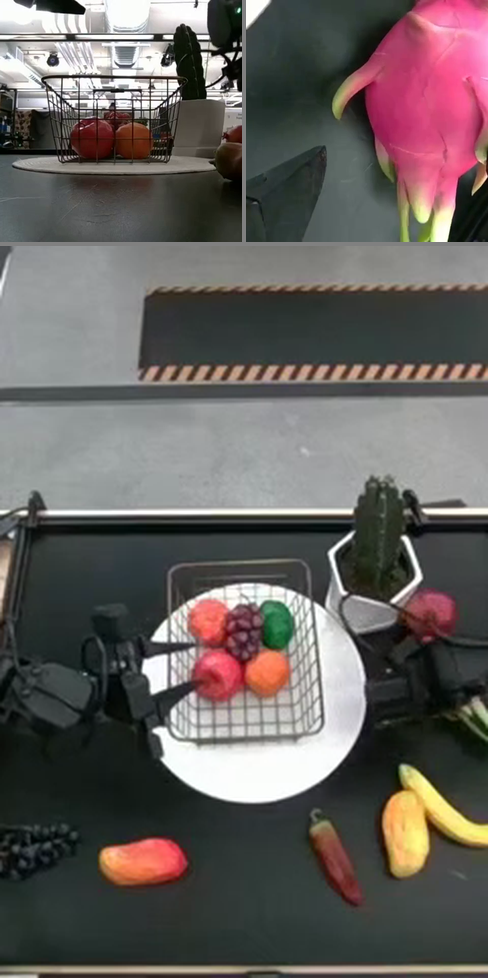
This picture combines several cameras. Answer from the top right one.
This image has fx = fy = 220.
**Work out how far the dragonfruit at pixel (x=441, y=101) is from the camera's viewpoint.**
~9.5 cm

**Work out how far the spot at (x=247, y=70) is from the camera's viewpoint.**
~14.0 cm

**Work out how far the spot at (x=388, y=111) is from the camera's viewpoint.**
~10.8 cm

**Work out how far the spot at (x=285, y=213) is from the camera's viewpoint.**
~7.5 cm

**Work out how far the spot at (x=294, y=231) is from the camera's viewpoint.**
~8.1 cm

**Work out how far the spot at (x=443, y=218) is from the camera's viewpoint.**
~11.2 cm

